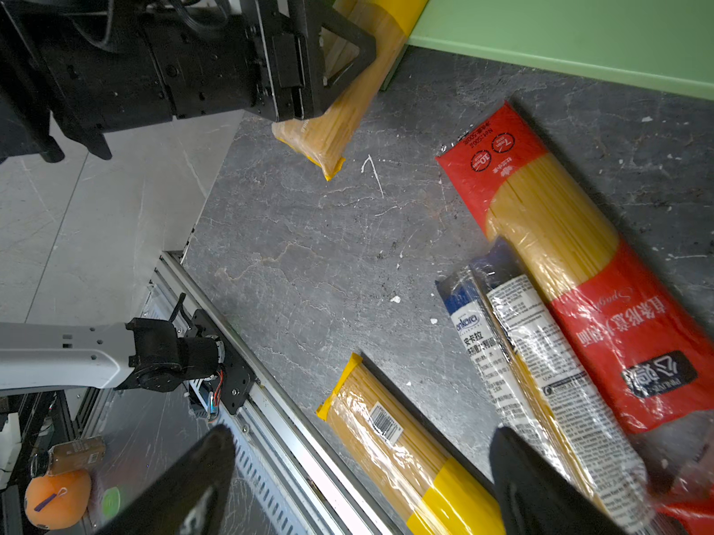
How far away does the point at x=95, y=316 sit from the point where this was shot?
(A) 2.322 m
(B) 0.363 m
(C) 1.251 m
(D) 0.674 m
D
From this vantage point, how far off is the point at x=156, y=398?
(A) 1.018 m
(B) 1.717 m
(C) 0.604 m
C
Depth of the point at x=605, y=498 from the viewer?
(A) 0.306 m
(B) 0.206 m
B
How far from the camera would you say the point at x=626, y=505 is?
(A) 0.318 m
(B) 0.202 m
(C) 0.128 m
B
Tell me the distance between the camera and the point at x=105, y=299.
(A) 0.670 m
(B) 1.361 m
A
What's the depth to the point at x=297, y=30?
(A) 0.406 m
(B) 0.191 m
B
